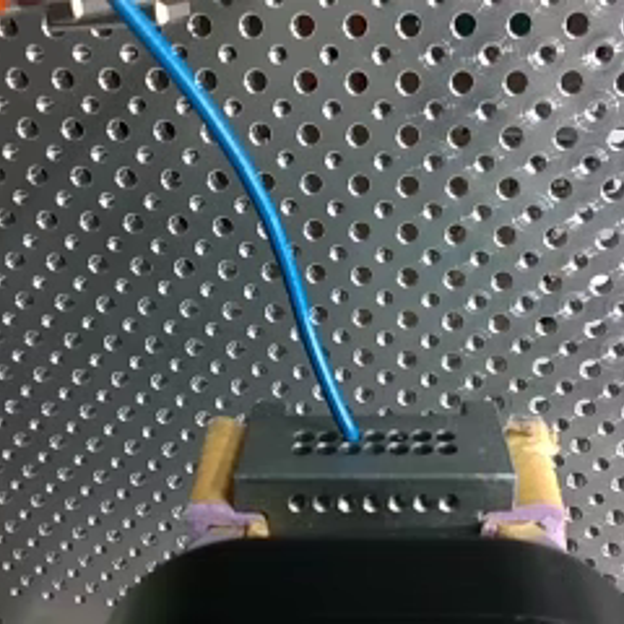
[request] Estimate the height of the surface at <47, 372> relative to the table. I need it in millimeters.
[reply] 0 mm.
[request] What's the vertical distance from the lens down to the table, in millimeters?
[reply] 308 mm.
